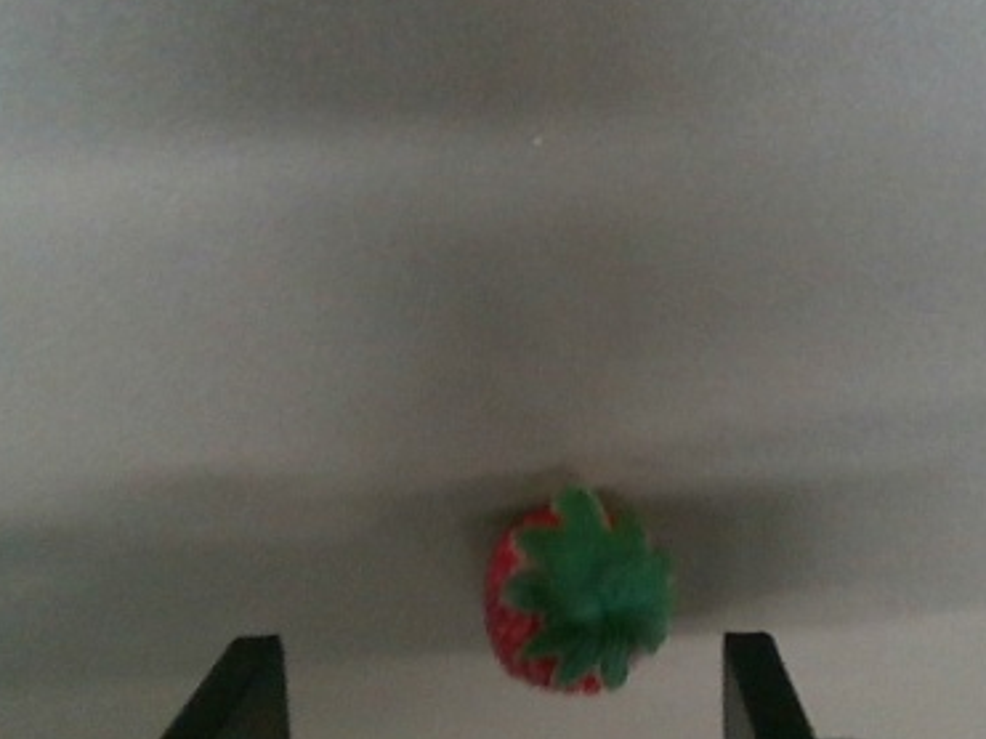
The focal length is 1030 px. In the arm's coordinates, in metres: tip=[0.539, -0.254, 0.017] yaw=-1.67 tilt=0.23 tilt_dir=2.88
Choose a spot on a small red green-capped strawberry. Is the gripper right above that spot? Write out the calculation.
Small red green-capped strawberry: pixel (580, 583)
Where the gripper would land: (508, 655)
Error right in the picture ≈ 0.012 m
Error up in the picture ≈ 0.012 m
Picture right, in the arm's axes = (cos(yaw), sin(yaw)) = (cos(-1.67), sin(-1.67)) = (-0.099, -0.995)
Picture up, in the arm's axes = (-sin(yaw), cos(yaw)) = (0.995, -0.099)
Move = error right * picture right + error up * picture up = 0.012 * (-0.099, -0.995) + 0.012 * (0.995, -0.099) = (0.011, -0.013) m
New position = tip + move = (0.539, -0.254) + (0.011, -0.013) = (0.550, -0.267) m
Length of the move = sqrt(0.011^2 + (-0.013)^2) = 0.017 m
Lined up (within 0.02 m)? 0.017 < 0.02, so yes
